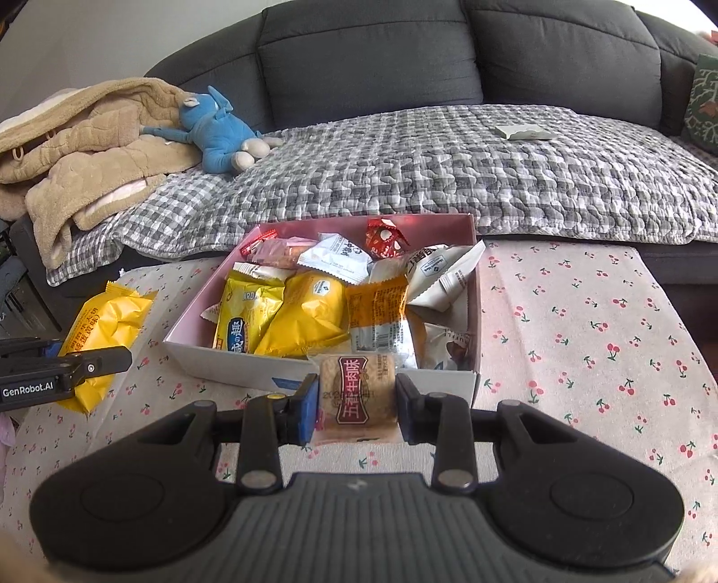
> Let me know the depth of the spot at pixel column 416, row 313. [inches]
The camera is 10.6 inches from the spot at pixel column 416, row 313.
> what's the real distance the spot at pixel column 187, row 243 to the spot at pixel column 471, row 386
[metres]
The distance is about 0.447 metres.
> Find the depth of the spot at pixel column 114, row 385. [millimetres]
296 millimetres.
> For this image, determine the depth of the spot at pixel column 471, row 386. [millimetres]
190 millimetres or so.
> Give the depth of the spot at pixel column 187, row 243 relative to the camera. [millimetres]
Somewhere near 458 millimetres.
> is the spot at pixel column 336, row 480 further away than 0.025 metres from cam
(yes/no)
yes
